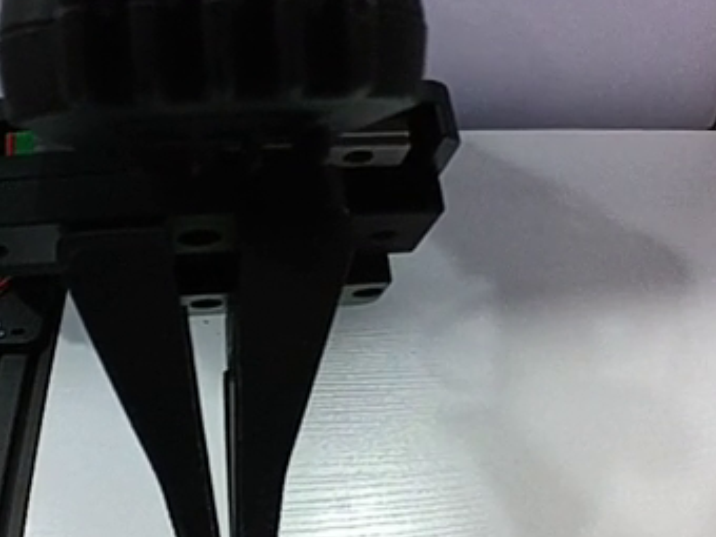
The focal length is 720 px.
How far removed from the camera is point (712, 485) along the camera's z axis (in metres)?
0.423

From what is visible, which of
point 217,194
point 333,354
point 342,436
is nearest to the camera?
point 217,194

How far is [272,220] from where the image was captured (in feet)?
0.389

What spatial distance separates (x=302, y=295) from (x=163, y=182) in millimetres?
30

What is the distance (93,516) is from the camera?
38.8cm

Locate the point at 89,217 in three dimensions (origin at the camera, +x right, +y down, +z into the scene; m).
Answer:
(-0.044, -0.008, 0.112)

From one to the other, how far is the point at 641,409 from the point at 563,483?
3.41 inches

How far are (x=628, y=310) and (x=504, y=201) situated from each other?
15.1 cm

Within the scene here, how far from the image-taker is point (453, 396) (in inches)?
18.46

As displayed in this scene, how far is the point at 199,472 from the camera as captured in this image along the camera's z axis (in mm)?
119

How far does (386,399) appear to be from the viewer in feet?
1.527

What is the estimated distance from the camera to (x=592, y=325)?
521 millimetres

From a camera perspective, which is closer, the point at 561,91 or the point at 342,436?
the point at 342,436

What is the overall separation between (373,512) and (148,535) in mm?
131

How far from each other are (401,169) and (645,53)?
0.691 metres

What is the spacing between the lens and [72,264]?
112 mm

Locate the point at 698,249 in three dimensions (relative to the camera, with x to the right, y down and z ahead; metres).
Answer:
(0.301, -0.015, 0.592)

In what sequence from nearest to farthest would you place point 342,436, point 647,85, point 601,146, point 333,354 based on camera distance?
point 342,436 → point 333,354 → point 601,146 → point 647,85

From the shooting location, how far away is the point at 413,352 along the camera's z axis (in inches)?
19.52

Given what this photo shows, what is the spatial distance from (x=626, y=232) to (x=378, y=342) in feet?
0.842

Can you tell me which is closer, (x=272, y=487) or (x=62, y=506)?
(x=272, y=487)

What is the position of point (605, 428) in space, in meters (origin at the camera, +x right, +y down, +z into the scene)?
(0.165, 0.105, 0.453)

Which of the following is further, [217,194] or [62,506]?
[62,506]
